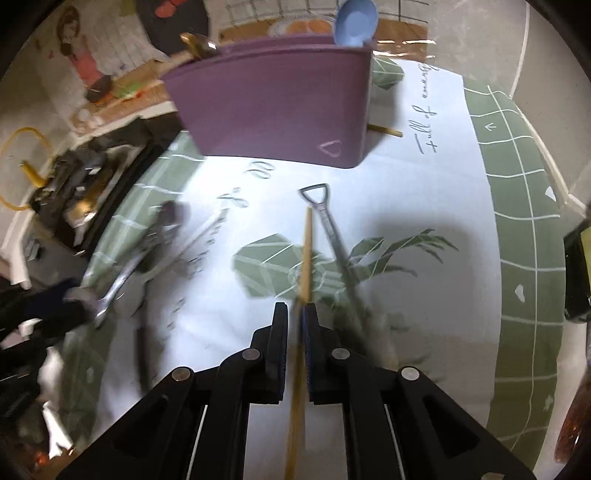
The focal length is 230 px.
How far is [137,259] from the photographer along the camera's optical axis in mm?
176

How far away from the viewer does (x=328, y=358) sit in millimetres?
78

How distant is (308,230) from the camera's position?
163 millimetres

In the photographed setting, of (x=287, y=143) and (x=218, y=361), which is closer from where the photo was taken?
(x=218, y=361)

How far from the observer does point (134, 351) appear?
0.450 ft

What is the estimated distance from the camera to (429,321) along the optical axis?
122mm

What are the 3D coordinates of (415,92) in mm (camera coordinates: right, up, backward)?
(153, 201, -204)

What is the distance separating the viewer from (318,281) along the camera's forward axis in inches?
5.72

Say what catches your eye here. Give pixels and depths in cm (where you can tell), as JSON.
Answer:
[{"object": "wooden chopstick", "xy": [306, 251], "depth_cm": 15.6}, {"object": "gold-headed utensil", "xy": [200, 46]}, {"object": "metal shovel-handled utensil", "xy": [329, 225], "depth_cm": 16.3}]

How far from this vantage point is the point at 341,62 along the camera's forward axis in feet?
0.334

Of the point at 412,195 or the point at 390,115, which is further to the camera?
the point at 390,115

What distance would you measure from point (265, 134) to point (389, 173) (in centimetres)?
11.2

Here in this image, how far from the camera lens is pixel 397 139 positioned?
19.6 centimetres

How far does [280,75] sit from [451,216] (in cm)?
16.7

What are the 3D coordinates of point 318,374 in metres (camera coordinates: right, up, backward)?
(0.008, -0.044, -0.072)

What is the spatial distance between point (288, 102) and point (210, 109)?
0.244ft

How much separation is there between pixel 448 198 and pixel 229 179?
19.9 cm
